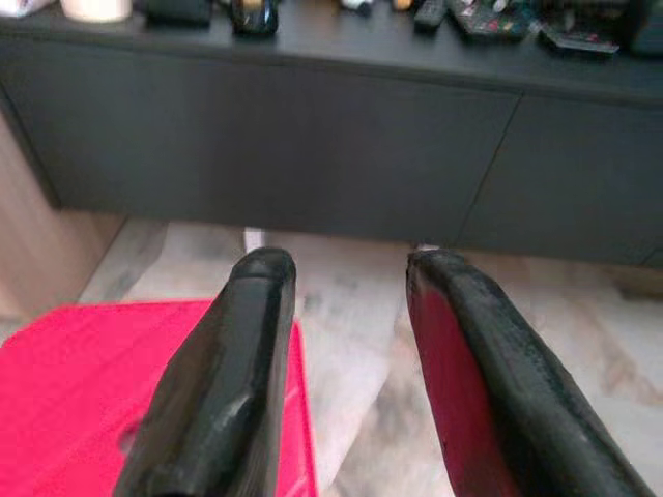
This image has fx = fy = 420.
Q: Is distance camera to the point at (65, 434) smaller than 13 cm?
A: No
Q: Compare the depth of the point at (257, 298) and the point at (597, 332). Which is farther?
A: The point at (597, 332)
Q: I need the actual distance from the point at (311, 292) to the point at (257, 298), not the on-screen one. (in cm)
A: 90.3 cm
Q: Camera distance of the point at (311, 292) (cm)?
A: 96.5 cm
